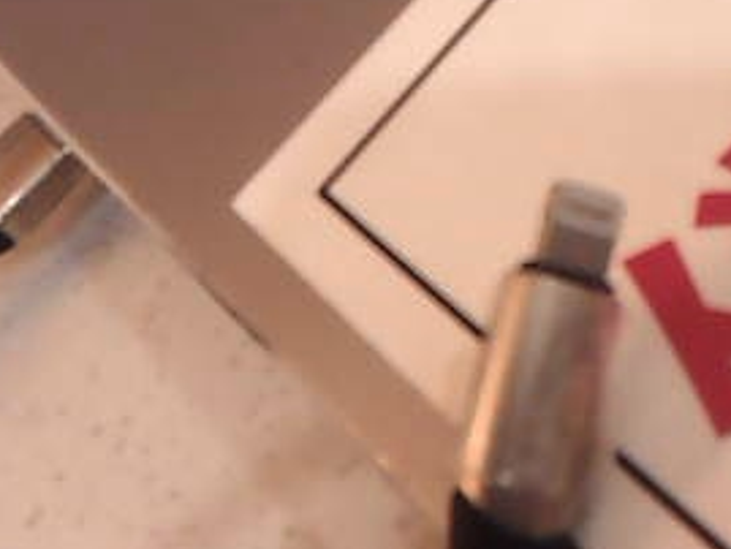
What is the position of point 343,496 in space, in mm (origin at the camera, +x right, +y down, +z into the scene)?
(-2, 24, 136)

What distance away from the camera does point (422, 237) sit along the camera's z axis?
4.61 inches

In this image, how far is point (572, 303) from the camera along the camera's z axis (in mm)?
99

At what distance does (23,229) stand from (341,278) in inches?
2.56

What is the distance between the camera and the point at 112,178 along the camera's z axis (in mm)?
144

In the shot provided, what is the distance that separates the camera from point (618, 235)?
0.347ft

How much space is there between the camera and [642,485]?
9.5cm

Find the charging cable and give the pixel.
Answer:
[523,425]

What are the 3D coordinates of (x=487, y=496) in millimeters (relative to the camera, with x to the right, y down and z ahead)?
(9, 17, 95)

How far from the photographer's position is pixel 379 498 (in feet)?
0.44

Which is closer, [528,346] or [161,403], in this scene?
[528,346]

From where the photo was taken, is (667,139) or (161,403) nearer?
(667,139)

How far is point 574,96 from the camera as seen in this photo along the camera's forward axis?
0.12 meters

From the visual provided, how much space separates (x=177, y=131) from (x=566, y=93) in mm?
48

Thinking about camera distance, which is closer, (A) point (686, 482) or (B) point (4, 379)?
(A) point (686, 482)

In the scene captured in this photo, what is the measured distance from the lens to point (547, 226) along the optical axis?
108 mm

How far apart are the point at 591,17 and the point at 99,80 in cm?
6.5
